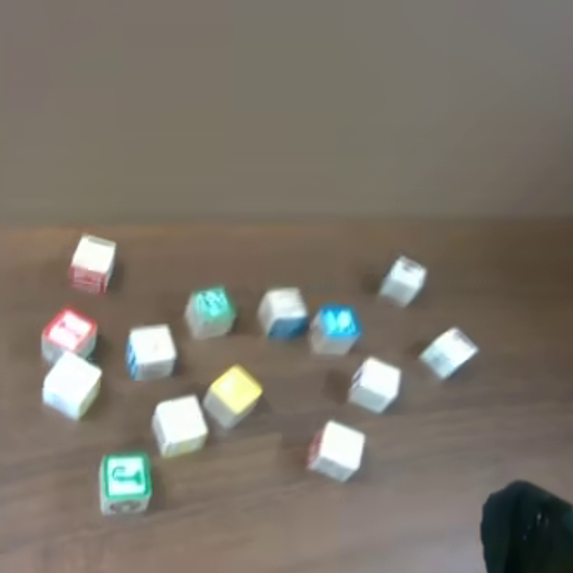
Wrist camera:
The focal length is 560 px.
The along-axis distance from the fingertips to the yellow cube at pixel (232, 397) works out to 27.8 cm.
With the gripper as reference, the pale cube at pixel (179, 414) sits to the left.
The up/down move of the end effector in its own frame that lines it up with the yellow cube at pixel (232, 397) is 16.9 cm down.
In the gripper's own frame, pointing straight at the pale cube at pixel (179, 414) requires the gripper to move down.
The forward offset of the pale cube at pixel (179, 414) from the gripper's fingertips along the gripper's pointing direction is 25.8 cm.
